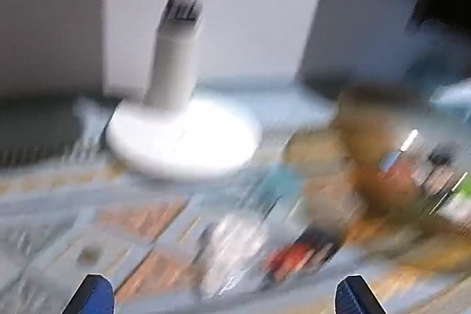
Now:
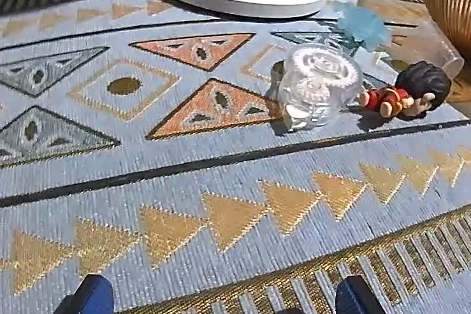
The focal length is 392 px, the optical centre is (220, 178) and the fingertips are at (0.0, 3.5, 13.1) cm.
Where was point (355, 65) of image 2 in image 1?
[266, 228]
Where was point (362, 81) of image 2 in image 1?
[269, 244]
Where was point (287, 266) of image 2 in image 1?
out of view
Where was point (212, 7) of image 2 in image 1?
[156, 174]
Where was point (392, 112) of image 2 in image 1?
[291, 268]
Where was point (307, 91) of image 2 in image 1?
[224, 259]
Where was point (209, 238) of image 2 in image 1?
out of view
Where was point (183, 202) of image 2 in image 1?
out of view
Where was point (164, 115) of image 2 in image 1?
[118, 283]
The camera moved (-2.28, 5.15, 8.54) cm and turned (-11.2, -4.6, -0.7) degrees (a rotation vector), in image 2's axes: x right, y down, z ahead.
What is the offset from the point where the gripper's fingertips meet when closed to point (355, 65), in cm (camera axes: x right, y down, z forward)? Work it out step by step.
In image 1: (266, 228)
Lens distortion: too large to triangulate
Depth ≈ 22.6 cm
Right of the camera ≈ 8.4 cm
Down from the camera ≈ -7.0 cm
From the fingertips = (right, down, depth) - fingertips = (8.4, -7.0, 22.6) - (0.0, 3.5, 13.1) = (8.4, -10.5, 9.5) cm
Between the fingers? no
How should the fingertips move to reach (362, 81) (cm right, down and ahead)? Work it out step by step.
In image 1: (269, 244)
Lens distortion: too large to triangulate
Depth ≈ 21.8 cm
Right of the camera ≈ 8.5 cm
Down from the camera ≈ -5.8 cm
From the fingertips = (right, down, depth) - fingertips = (8.5, -5.8, 21.8) - (0.0, 3.5, 13.1) = (8.5, -9.3, 8.7) cm
Between the fingers? no
